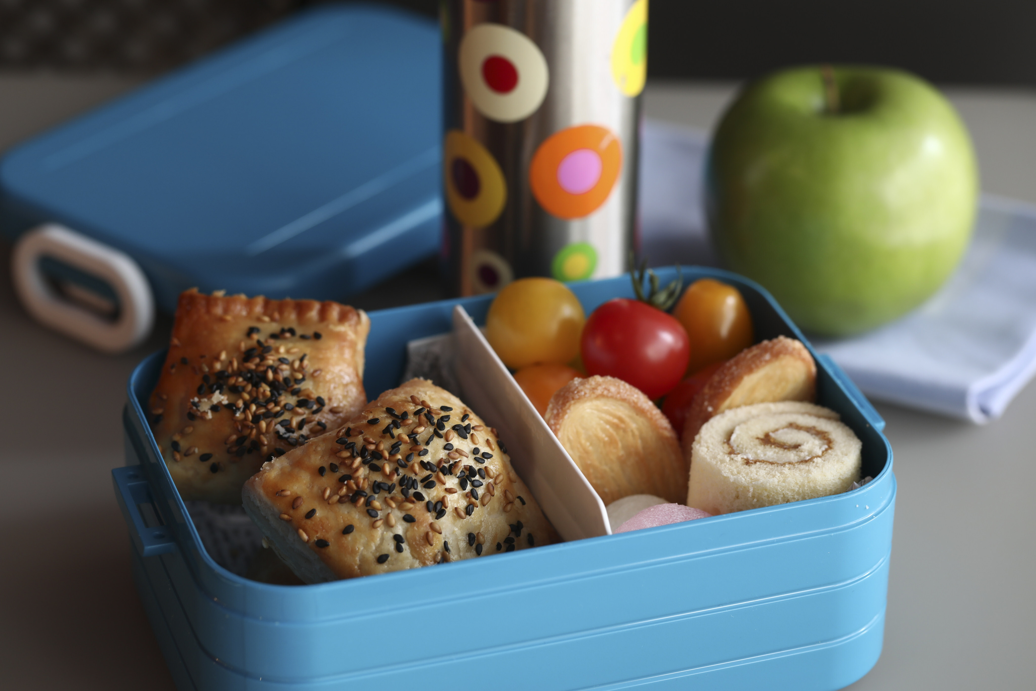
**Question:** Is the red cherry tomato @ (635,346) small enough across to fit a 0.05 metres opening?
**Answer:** yes

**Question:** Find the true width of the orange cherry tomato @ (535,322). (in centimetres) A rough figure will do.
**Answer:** Probably around 3 centimetres.

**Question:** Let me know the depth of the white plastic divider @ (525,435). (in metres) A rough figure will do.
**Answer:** Close to 0.41 metres.

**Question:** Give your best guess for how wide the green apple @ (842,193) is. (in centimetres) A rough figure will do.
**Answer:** 8 centimetres wide.

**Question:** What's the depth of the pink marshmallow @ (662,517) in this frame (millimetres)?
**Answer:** The camera is 391 millimetres from the pink marshmallow @ (662,517).

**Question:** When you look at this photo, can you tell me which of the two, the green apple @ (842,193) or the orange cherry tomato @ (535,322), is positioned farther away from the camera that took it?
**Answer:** The green apple is further away.

